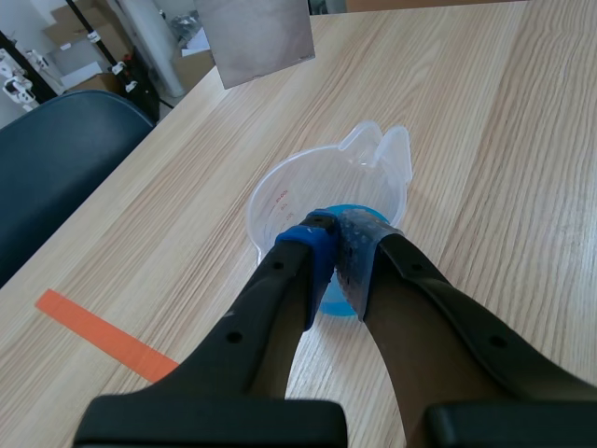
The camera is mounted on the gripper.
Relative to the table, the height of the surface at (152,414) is 19.5 centimetres.
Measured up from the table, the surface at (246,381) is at 18.2 centimetres.
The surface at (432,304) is 16.3 centimetres above the table.
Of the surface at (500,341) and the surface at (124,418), the surface at (124,418) is higher.
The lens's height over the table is 23.7 centimetres.
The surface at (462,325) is 16.7 centimetres above the table.
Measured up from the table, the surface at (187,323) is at 0.0 centimetres.
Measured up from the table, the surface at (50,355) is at 0.0 centimetres.
